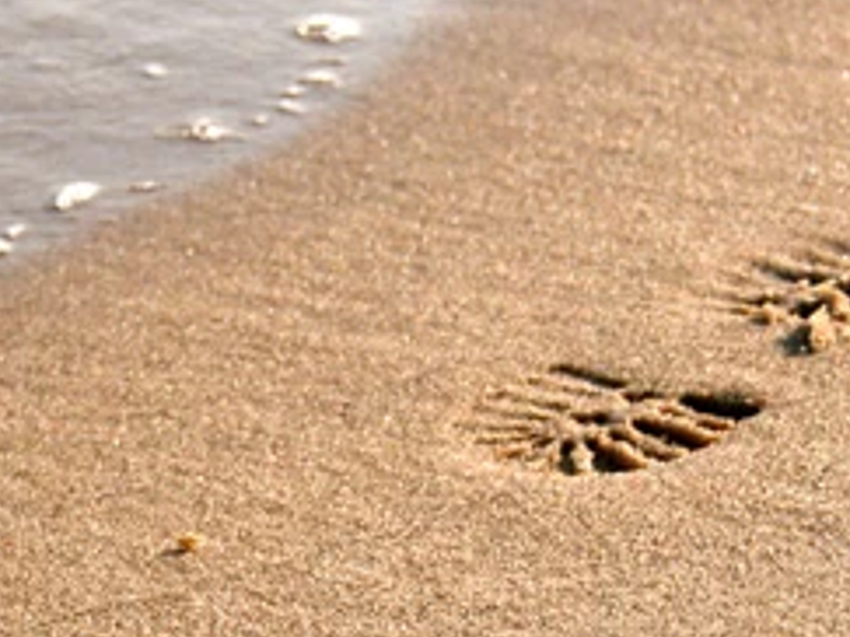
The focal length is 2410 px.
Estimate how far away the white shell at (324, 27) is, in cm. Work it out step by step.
Edge pixels: (293, 29), (364, 29)
Actual span ≈ 13.9 cm
Span in pixels = 364 − 293 = 71 px
Distance = focal length × actual span / span in pixels = 2410 × 13.9 / 71 = 471.8 cm
